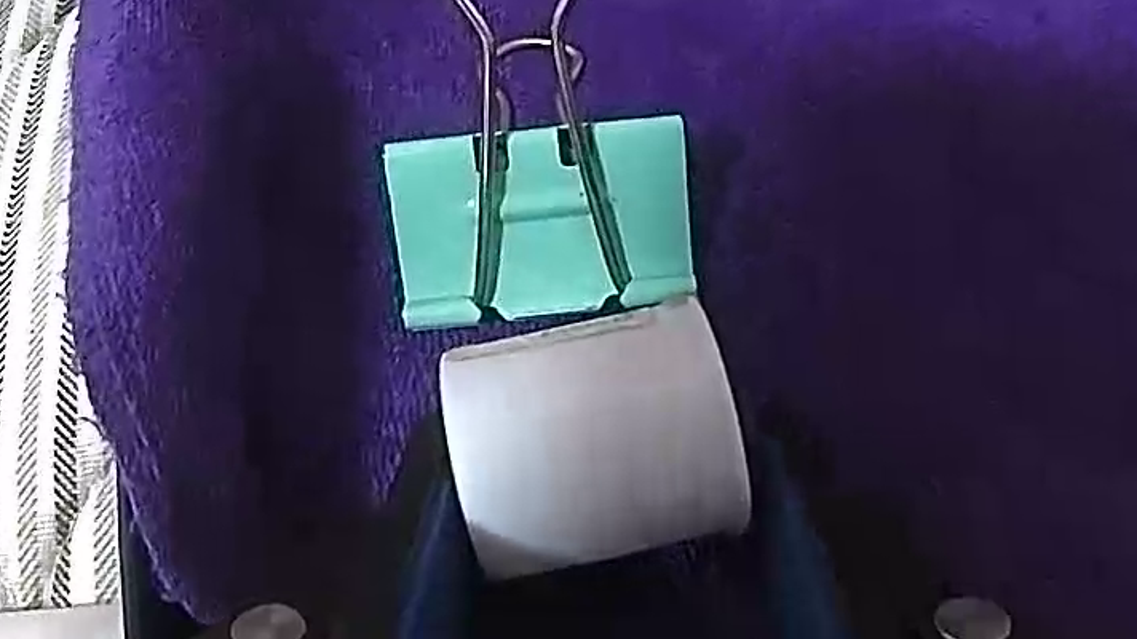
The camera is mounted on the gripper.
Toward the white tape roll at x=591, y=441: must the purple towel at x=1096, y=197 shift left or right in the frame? left
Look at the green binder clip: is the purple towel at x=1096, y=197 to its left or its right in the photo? right
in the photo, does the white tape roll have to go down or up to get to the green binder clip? up
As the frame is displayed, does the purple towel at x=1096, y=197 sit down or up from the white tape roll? up
